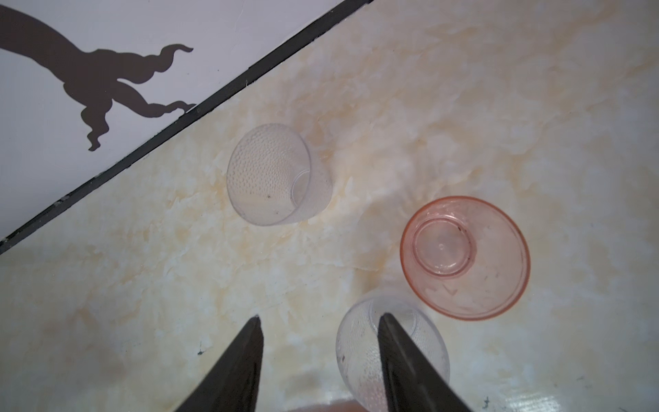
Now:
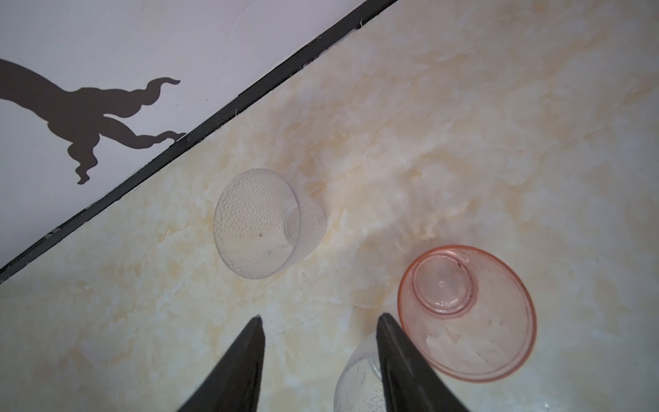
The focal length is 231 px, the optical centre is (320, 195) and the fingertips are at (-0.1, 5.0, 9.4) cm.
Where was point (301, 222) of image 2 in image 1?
[309, 184]
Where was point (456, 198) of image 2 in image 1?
[459, 166]
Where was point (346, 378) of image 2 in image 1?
[345, 327]
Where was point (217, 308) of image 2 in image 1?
[222, 271]
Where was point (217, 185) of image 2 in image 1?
[226, 154]
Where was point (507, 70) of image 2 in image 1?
[515, 44]
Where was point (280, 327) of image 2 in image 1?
[284, 288]
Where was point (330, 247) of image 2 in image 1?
[335, 213]
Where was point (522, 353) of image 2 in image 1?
[515, 294]
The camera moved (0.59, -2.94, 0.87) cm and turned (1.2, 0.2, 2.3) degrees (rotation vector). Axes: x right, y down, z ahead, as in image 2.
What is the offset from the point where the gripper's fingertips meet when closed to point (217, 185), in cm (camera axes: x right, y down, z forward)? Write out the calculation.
Match in image 1: (226, 154)
Lens distortion: small, but non-square pixels can throw off triangulation
Depth ≈ 31.2 cm
Right of the camera = (x − centre x) × depth / focal length = (217 − 320) × 31.2 / 231 = -13.9 cm
Down from the camera = (y − centre y) × depth / focal length = (185 − 195) × 31.2 / 231 = -1.4 cm
Offset = (right, down, depth) − fingertips = (-13.9, -1.4, 31.2) − (-0.1, 5.0, 9.4) = (-13.8, -6.4, 21.8) cm
Between the fingers? no
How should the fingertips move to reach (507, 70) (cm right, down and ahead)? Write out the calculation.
Match in image 1: (515, 44)
Lens distortion: small
Corrected for the turn = (515, 44) rotated by (-1.2, -0.2, -2.3) degrees = (505, 44)
Disparity in y = 44 − 70 = -26 px
Pixels from centre = 44 − 195 = -151 px
Depth = (focal length × move down − pixels from centre × move ahead) / disparity = (231 × (-2.94) − (-151) × 0.87) / (-26) = (-679.14 − (-131.37)) / (-26) = -547.77 / (-26) = 21.1 cm
Right of the camera ≈ 17.2 cm
Down from the camera ≈ -10.7 cm
Offset = (right, down, depth) − fingertips = (17.2, -10.7, 21.1) − (-0.1, 5.0, 9.4) = (17.3, -15.7, 11.7) cm
Between the fingers? no
